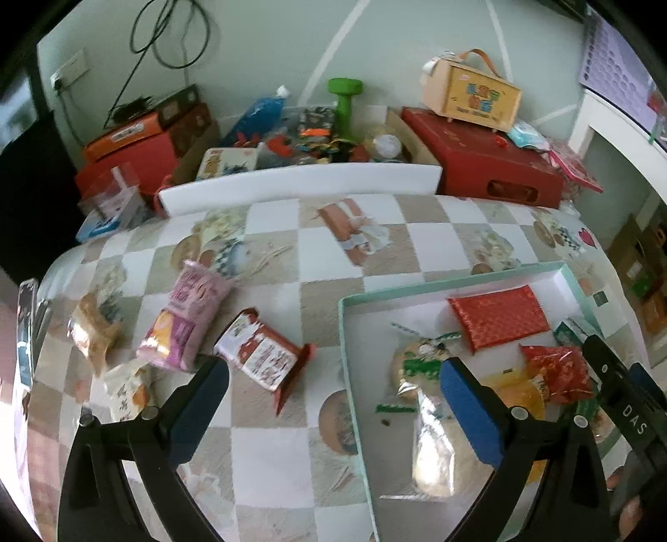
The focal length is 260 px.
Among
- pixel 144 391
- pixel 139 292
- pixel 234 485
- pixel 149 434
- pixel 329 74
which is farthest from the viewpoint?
pixel 329 74

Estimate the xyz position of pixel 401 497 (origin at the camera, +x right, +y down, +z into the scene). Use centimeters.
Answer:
(5.0, 15.3, 13.4)

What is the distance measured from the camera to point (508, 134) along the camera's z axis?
16.35 inches

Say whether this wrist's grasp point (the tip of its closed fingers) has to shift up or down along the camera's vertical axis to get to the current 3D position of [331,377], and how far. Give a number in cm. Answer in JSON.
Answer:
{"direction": "down", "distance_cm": 3.7}

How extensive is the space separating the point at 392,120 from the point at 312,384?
0.538 meters

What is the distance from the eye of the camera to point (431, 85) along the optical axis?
39.2 cm

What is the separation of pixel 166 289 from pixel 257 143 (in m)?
0.345

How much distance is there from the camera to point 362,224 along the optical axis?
0.279 meters

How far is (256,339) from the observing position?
186mm

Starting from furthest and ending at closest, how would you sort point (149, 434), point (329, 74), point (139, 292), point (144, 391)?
point (329, 74)
point (139, 292)
point (144, 391)
point (149, 434)

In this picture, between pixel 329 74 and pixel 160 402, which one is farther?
pixel 329 74

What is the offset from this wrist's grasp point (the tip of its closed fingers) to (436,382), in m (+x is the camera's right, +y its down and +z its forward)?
(0.075, 0.033, 0.033)

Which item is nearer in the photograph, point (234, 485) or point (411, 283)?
point (234, 485)

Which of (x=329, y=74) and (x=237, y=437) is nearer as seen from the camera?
(x=237, y=437)

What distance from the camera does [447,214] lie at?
0.291 metres

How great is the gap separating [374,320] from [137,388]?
0.219m

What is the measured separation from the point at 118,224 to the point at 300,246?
0.350 meters

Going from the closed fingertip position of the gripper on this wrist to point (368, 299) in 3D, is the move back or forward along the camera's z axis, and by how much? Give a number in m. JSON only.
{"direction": "forward", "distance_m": 0.077}

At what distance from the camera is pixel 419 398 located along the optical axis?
0.139 metres

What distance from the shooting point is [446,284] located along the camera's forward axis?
8.37 inches

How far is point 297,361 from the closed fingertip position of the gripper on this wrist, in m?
0.057

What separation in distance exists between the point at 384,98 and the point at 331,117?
150 mm

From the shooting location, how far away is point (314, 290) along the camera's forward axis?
238 mm

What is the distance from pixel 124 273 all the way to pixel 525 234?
21.10 inches

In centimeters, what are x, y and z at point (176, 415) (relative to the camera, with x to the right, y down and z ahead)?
(-5.0, 4.1, 6.3)

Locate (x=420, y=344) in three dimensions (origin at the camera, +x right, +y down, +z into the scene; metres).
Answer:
(0.067, 0.044, 0.184)

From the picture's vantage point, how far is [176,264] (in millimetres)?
251
